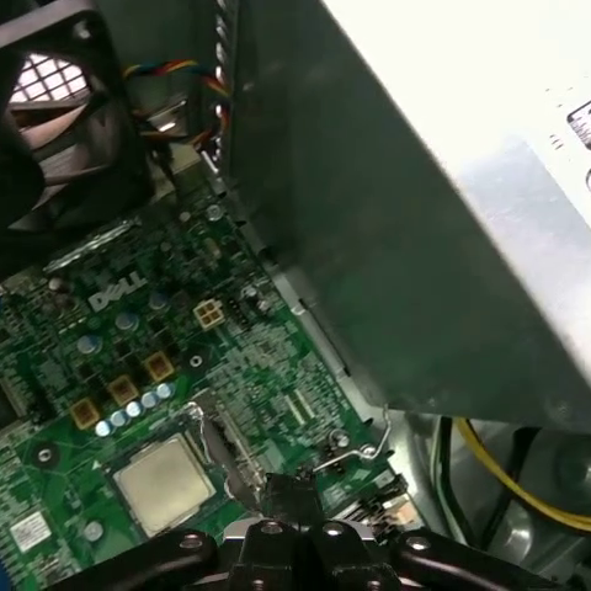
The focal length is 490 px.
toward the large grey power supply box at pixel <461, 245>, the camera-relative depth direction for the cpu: closer
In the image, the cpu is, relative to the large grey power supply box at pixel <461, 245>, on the left.
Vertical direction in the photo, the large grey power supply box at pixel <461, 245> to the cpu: down.
